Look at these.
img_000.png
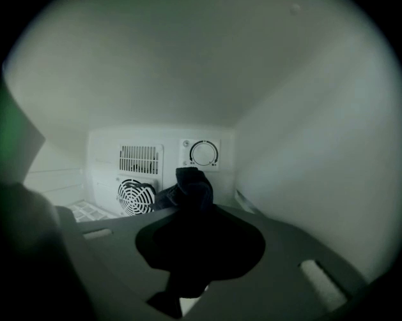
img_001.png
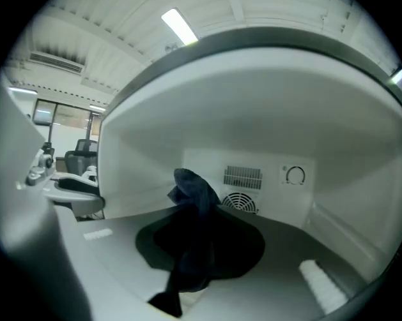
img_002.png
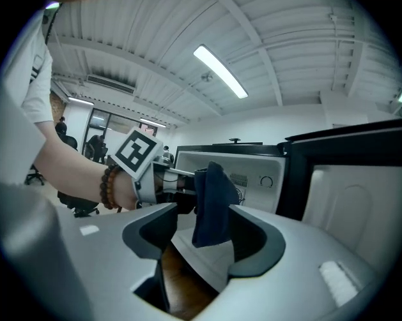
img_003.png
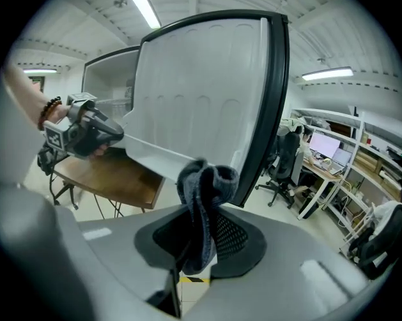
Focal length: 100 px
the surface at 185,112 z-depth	192 mm
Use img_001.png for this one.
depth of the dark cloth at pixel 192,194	101 mm
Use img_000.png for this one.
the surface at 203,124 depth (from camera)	140 mm
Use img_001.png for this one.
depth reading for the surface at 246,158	209 mm
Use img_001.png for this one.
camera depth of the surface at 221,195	234 mm
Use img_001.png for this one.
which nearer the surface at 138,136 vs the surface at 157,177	the surface at 138,136
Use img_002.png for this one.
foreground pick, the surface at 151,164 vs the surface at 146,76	the surface at 151,164
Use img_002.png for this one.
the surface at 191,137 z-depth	3844 mm
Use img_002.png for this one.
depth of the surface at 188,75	1636 mm
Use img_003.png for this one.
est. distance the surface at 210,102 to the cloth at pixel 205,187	152 mm
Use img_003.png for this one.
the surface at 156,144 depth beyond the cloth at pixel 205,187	189 mm
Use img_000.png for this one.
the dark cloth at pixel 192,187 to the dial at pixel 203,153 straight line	65 mm
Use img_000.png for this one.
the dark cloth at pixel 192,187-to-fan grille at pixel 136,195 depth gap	47 mm
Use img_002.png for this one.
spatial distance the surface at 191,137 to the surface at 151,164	3853 mm
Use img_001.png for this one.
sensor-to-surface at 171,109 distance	58 mm
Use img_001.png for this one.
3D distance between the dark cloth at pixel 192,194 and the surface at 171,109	83 mm
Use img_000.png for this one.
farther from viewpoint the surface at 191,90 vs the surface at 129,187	the surface at 129,187
